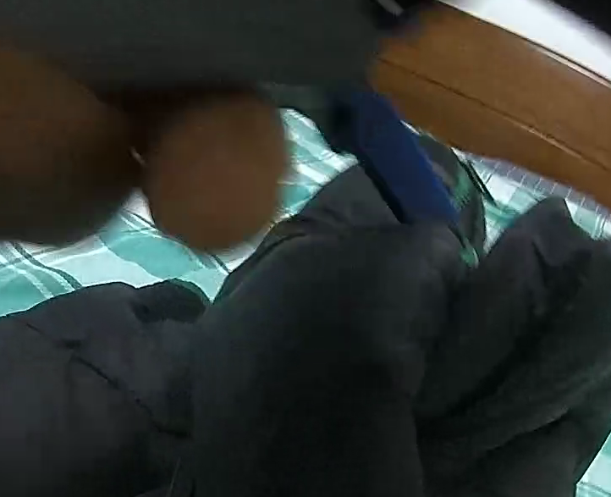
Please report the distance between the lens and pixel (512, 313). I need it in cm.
12.1 cm

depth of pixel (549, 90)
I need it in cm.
157.1 cm

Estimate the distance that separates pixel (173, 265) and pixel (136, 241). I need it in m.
0.046 m

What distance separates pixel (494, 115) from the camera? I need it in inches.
64.7 in

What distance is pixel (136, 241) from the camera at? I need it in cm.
46.9 cm

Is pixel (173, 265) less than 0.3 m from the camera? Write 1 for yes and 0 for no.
0

